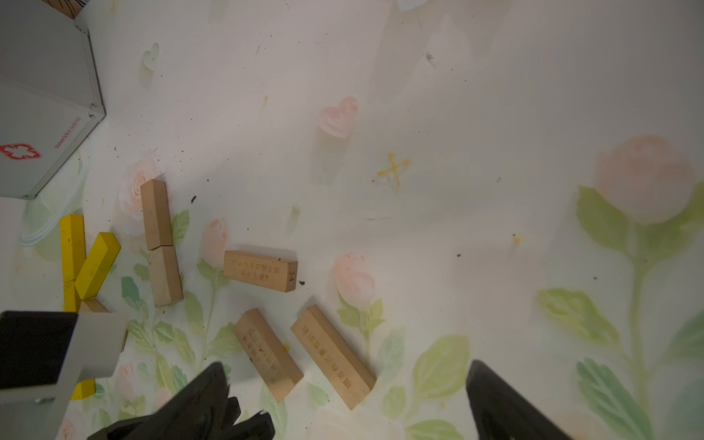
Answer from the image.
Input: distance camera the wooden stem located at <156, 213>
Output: ~11.2 inches.
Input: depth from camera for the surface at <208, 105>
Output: ~11.0 inches.
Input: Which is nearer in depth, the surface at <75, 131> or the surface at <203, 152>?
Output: The surface at <203, 152>.
